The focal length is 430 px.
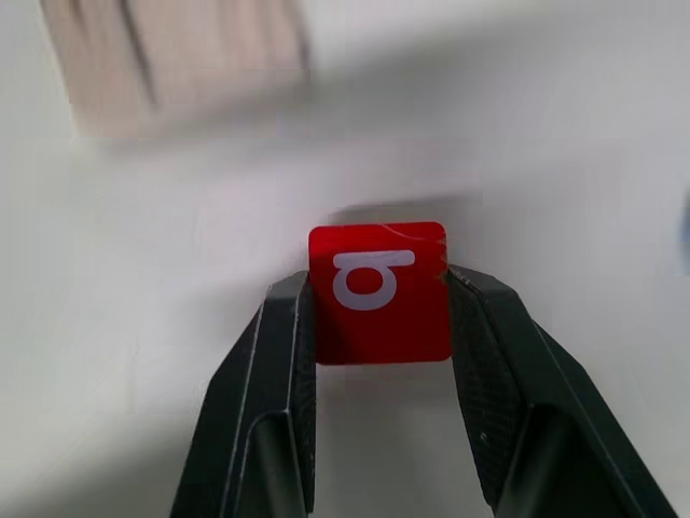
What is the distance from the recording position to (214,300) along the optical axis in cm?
12.2

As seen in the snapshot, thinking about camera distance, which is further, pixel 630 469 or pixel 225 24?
pixel 225 24

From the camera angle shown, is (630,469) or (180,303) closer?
(630,469)

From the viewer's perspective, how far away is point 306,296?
87 millimetres

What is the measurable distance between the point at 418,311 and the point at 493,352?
2.8 cm

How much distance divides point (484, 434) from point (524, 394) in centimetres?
1.6

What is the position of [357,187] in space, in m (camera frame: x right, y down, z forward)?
(0.005, -0.020, 0.124)

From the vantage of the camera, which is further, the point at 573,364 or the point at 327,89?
the point at 327,89

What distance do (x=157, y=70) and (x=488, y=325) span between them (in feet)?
0.384

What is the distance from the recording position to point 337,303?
95 mm

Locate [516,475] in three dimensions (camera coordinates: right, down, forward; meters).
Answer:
(0.027, 0.033, 0.063)

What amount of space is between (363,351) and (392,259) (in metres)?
0.021

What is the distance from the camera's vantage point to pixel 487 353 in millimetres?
69

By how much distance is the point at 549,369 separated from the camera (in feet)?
0.205

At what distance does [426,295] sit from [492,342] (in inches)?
1.08

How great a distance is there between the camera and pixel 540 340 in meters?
0.066

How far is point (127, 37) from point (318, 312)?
102mm

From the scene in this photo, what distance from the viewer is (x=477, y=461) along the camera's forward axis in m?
0.076

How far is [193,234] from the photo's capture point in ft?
0.410

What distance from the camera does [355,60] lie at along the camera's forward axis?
124 mm

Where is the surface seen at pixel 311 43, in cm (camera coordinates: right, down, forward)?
(-0.8, -6.2, 12.4)
